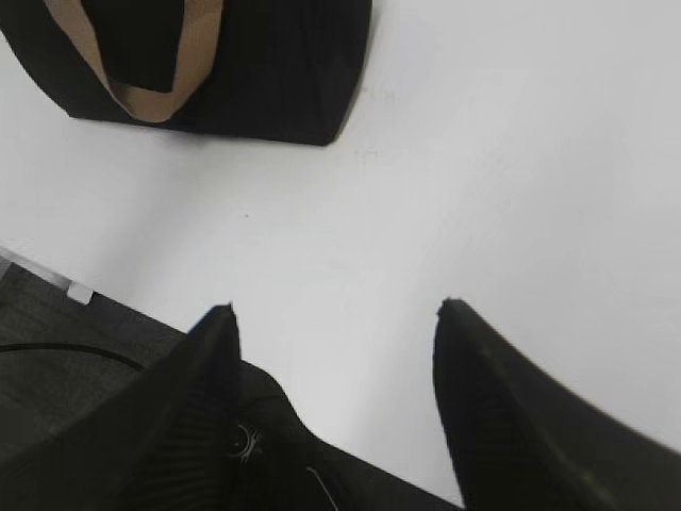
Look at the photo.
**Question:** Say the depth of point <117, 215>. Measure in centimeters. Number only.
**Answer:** 42.1

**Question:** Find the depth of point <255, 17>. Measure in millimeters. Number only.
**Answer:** 317

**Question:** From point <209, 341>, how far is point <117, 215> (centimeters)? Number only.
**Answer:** 36.0

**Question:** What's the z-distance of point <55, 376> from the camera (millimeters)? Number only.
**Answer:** 1192

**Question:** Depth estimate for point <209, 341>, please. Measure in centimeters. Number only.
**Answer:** 9.8

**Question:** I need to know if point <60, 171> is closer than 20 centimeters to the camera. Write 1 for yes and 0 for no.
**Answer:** 0

